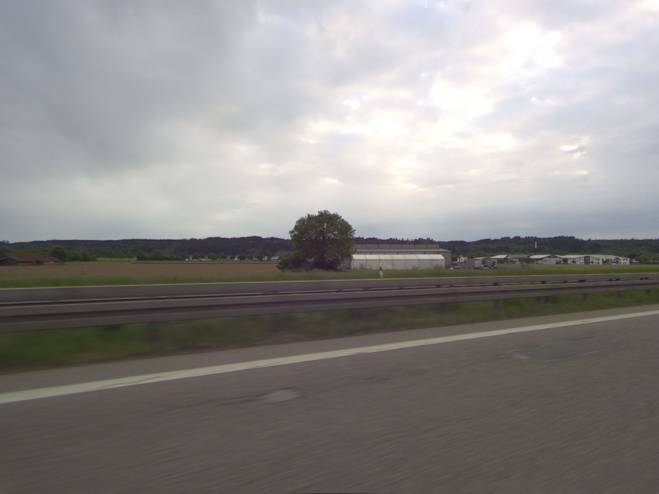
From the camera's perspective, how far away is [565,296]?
42.3 feet

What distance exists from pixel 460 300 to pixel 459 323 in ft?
2.70

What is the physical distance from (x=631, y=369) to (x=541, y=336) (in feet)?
6.56

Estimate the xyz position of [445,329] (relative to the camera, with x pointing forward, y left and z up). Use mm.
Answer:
(7732, -2222, -1533)

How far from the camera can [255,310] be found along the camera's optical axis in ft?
22.0

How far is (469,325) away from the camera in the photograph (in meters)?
8.27

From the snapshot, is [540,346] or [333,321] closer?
[540,346]

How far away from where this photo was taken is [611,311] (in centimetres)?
1059

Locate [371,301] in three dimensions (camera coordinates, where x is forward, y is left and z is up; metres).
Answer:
(7.96, -0.83, -1.03)

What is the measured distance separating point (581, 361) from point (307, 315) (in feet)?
16.0

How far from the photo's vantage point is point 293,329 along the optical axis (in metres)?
7.29

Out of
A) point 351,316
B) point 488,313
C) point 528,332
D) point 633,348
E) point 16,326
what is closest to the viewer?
point 16,326

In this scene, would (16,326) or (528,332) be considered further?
(528,332)

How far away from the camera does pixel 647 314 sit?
32.9ft

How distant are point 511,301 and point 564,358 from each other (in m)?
5.23

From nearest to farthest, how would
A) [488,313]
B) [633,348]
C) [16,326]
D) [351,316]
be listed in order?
[16,326] → [633,348] → [351,316] → [488,313]

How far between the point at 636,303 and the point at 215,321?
12456 millimetres

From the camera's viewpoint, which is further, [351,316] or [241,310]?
[351,316]

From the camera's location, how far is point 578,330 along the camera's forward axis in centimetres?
792

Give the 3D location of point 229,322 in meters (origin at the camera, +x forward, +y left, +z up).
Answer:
(7.56, 1.86, -1.34)

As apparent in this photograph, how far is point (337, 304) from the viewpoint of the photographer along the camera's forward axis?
7522mm

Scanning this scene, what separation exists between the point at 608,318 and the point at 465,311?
3445 mm

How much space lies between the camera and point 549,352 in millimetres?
6120
